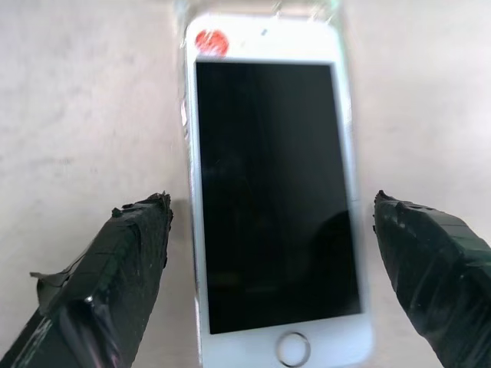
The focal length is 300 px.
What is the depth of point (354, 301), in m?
0.10
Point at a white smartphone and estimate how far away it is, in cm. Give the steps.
Pixel: (295, 87)
Opposite edges: (191, 194), (355, 186)
Size in the image = sqrt((355 - 191)**2 + (194 - 186)**2) = 164 px
Actual size ~ 6.1 cm
Distance from the camera = focal length * actual size / size in the image = 300 * 6.1 / 164 = 11.2 cm
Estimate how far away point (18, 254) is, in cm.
9.7
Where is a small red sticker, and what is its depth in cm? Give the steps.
Pixel: (212, 42)
Opposite edges: (195, 41), (228, 44)
Size in the image = sqrt((228 - 195)**2 + (44 - 41)**2) = 33 px
Actual size ~ 1.2 cm
Distance from the camera = focal length * actual size / size in the image = 300 * 1.2 / 33 = 10.9 cm
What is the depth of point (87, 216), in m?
0.10
